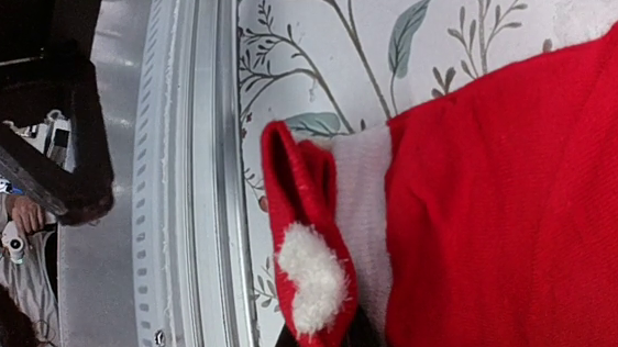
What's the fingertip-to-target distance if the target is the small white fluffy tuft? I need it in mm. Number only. 36
